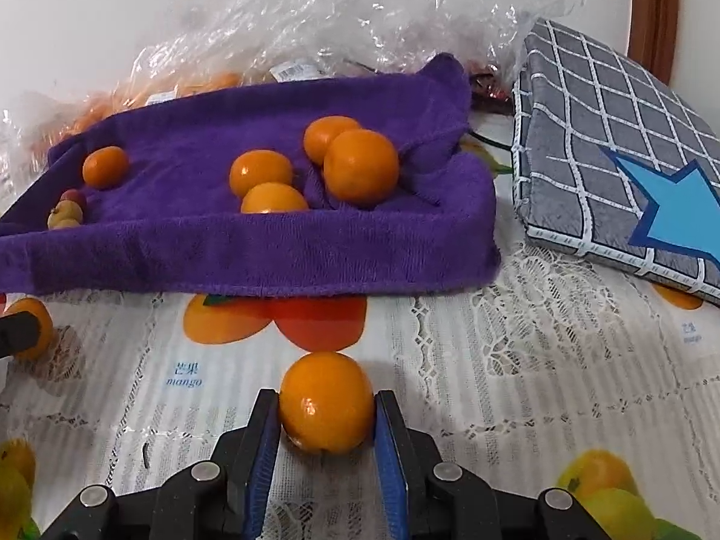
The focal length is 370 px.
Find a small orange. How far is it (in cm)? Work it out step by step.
Location: (324, 393)
Opposite edges: (279, 402), (373, 402)
Size in pixels = 373 - 279 = 94 px
Real size ≈ 2.8 cm
Depth = focal length · real size / size in pixels = 370 · 2.8 / 94 = 11.0 cm
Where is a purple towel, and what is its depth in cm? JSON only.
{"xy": [172, 229], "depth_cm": 15.4}
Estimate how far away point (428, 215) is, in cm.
13.8
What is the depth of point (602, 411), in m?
0.112
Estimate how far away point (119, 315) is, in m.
0.171
